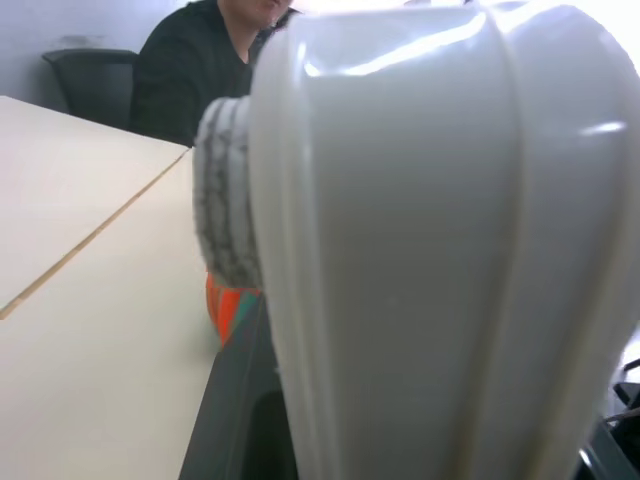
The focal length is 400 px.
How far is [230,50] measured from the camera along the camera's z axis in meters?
0.791

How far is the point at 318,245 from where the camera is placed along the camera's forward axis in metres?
0.047

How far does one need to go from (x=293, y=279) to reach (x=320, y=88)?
2.3cm

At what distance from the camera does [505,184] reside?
0.147 feet

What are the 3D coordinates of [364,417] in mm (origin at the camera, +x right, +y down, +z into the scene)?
(6, 24, 55)

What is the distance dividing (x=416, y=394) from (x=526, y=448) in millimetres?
18

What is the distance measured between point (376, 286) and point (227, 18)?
876mm

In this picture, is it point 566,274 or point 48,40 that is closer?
point 566,274

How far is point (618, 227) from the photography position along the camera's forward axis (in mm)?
45

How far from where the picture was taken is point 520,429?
0.178 ft

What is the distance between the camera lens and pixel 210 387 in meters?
0.065

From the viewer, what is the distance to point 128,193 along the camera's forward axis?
441 millimetres

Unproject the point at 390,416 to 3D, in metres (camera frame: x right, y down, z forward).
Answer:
(0.010, 0.024, 0.055)

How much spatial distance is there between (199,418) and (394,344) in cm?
3.3

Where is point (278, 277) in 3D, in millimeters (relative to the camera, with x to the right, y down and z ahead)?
(-5, 5, 50)

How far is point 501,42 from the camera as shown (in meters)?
0.047

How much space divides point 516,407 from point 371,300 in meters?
0.026

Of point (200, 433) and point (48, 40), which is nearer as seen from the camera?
point (200, 433)

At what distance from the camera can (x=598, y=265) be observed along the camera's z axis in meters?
0.047
